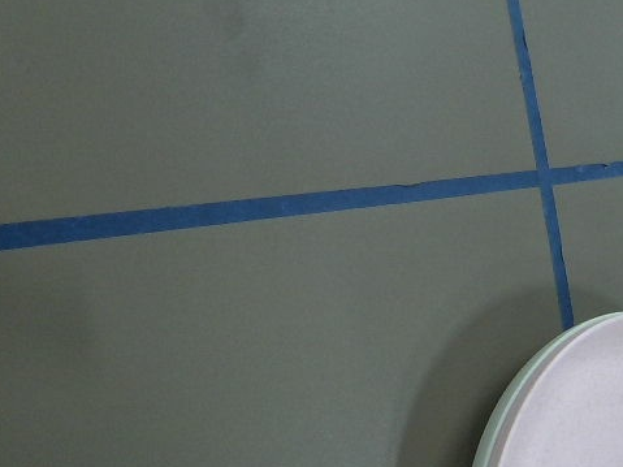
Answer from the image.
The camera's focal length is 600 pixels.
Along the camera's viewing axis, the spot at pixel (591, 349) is 317 millimeters out.
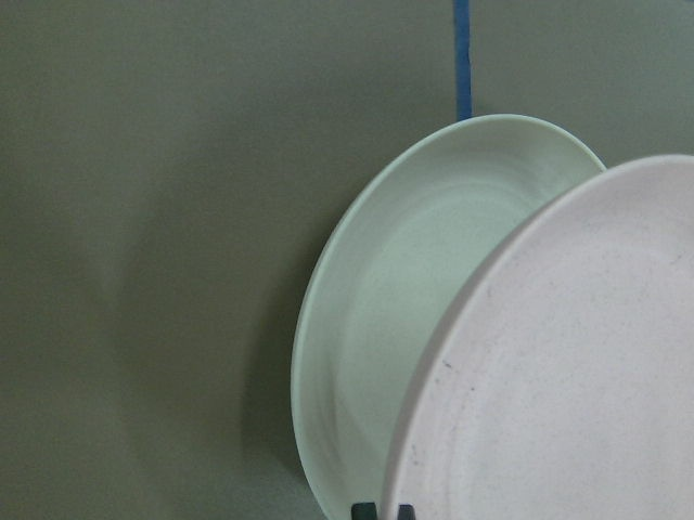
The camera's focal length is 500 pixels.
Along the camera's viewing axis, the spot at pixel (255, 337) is 218 millimeters out.
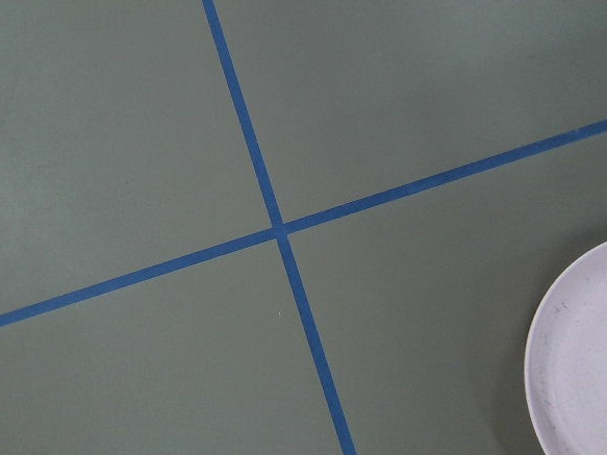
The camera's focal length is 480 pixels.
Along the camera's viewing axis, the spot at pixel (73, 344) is 409 millimeters out.
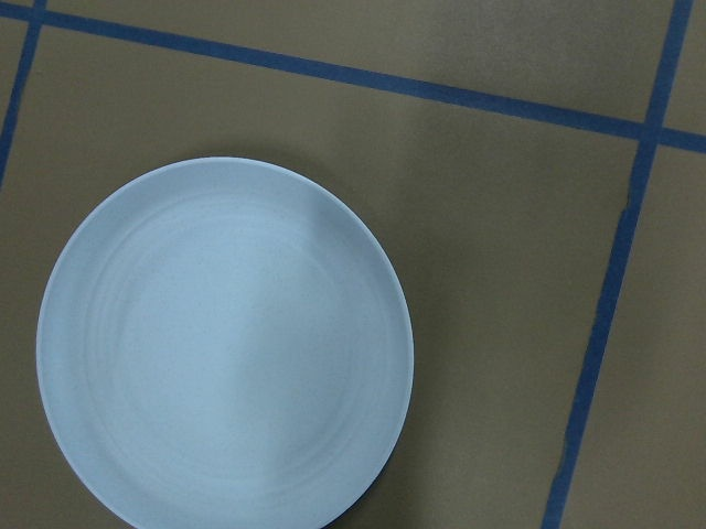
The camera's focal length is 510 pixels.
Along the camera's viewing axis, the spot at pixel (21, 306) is 339 millimeters out.
